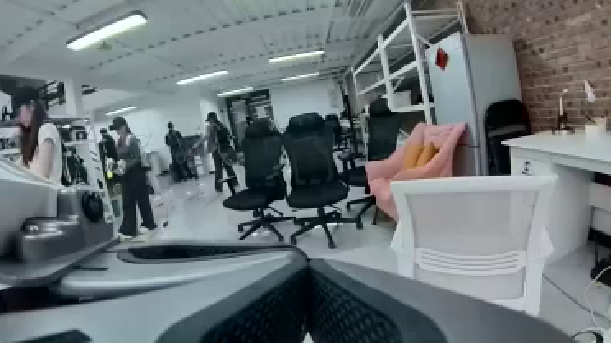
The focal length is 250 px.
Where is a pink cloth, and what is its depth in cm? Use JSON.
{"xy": [386, 171], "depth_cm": 211.5}
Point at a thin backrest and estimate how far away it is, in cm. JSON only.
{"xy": [473, 238], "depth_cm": 65.5}
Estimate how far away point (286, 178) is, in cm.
256.7
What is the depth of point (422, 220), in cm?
73.0
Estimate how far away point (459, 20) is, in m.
2.19
